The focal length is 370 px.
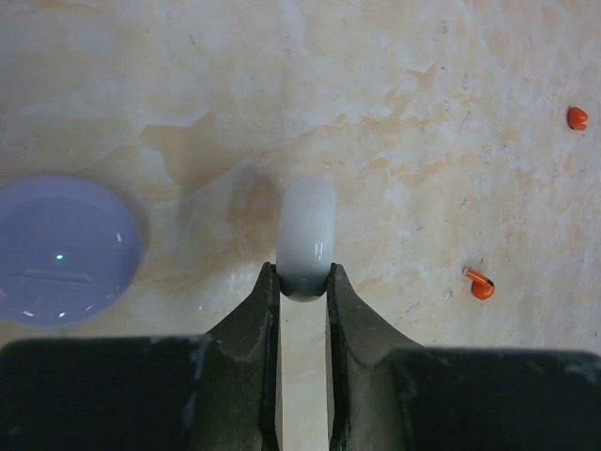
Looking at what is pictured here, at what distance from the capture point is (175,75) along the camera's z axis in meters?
0.14

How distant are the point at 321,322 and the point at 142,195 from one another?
0.11 meters

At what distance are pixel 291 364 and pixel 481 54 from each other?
23.5 cm

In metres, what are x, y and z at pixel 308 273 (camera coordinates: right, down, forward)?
(0.001, 0.016, 0.122)

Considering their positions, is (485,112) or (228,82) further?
(485,112)

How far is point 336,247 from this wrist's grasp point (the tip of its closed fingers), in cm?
5.2

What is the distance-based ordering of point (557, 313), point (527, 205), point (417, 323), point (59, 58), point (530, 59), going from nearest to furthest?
point (59, 58) < point (417, 323) < point (530, 59) < point (527, 205) < point (557, 313)

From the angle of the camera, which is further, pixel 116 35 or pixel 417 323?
pixel 417 323

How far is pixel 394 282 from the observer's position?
228 mm

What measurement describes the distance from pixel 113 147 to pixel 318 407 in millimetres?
169

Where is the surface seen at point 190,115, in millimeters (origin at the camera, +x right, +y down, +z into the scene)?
(-47, -45, 148)

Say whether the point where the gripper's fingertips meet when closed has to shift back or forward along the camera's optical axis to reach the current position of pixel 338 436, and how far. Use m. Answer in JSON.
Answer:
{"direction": "back", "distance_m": 0.077}

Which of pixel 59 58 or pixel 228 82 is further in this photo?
pixel 228 82

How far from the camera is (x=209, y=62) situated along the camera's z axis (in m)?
0.15

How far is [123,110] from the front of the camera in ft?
0.44

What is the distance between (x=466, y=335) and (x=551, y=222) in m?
0.15

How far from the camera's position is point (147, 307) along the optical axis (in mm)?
148

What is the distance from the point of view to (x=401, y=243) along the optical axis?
0.744 ft

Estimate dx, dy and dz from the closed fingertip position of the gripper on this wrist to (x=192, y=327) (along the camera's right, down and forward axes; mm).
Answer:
(-50, 25, 10)

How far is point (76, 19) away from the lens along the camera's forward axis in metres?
0.12

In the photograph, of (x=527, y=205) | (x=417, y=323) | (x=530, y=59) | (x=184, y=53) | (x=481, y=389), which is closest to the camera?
(x=481, y=389)

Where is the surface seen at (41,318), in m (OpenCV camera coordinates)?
(-0.082, 0.029, 0.112)

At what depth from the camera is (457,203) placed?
253mm

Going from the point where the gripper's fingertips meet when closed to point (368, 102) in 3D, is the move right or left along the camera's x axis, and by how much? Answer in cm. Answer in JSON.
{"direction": "right", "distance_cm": 3.3}

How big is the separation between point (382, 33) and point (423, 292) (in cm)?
16.1

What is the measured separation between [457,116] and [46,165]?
0.753ft

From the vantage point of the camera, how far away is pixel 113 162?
0.14 m
